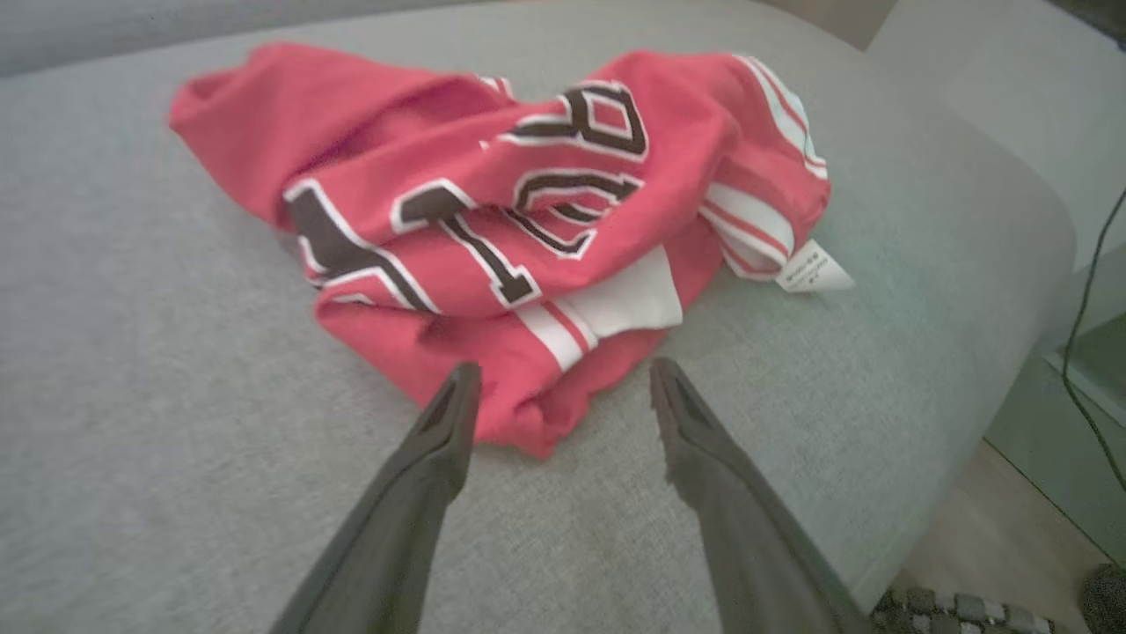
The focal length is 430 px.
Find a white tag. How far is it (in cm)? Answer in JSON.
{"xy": [811, 274], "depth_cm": 21.0}
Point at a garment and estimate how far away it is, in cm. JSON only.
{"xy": [517, 227], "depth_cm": 14.5}
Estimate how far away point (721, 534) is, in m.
0.069
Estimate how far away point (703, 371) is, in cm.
18.8
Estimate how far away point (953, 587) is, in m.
0.185
